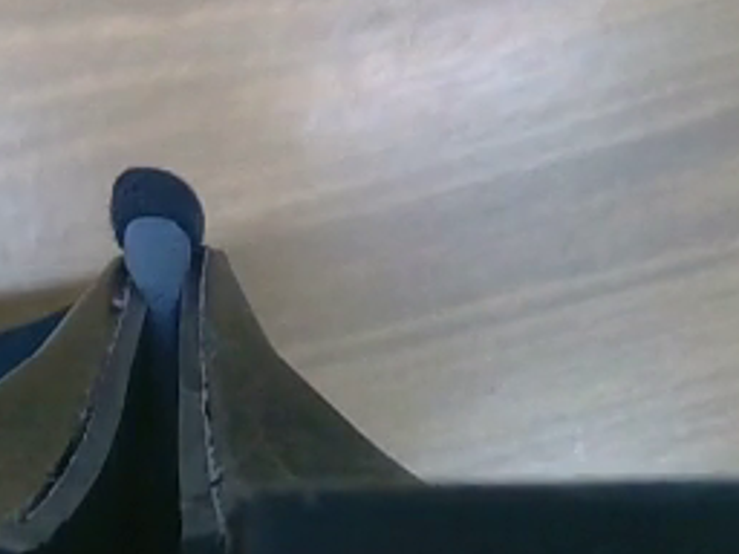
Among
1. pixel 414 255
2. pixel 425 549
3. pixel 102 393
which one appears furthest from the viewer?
pixel 414 255

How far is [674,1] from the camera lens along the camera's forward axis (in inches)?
9.27

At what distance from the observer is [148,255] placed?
5.35 inches

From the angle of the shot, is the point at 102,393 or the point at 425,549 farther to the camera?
the point at 102,393

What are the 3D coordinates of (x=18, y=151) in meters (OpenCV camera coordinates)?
(-0.071, -0.025, 0.222)

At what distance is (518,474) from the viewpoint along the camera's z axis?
24.2cm

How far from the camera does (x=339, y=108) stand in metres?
0.229

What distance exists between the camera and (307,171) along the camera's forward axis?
23.0 centimetres

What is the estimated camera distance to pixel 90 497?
0.076 m

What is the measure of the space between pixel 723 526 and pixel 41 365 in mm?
78

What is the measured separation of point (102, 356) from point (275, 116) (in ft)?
0.423

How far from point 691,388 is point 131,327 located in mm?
158

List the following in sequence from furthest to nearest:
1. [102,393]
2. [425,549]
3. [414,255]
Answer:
[414,255], [102,393], [425,549]

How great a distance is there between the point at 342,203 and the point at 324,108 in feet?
0.064

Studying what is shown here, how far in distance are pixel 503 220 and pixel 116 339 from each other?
0.449 ft

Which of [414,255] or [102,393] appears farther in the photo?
[414,255]

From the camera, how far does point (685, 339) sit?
0.243 m

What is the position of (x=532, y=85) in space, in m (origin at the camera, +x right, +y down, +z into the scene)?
(0.032, -0.039, 0.234)

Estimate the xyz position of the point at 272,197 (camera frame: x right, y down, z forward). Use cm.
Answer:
(-2.0, -1.6, 23.0)

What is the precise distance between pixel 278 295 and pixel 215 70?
0.154ft

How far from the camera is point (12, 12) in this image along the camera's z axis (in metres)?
0.219

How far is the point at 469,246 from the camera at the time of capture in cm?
23.5
